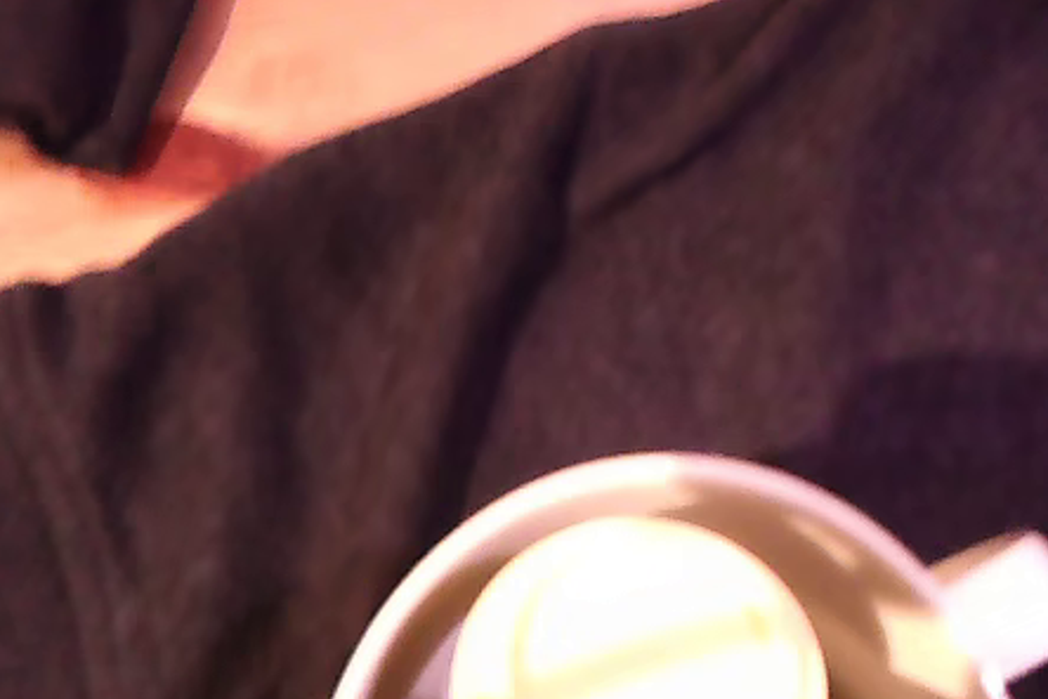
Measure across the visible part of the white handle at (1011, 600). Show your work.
Actual size ~ 1.7 cm
Opposite edges: (980, 544), (1046, 661)
Size in the image = sqrt((1046 - 980)**2 + (661 - 544)**2) = 134 px
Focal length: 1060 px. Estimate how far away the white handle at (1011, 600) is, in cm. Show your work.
Distance = focal length * actual size / size in the image = 1060 * 1.7 / 134 = 13.4 cm
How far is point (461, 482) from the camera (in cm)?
19.9
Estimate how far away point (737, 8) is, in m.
0.229
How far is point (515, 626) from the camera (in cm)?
9.8
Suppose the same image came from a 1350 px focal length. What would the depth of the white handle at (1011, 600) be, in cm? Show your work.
Distance = focal length * actual size / size in the image = 1350 * 1.7 / 134 = 17.1 cm
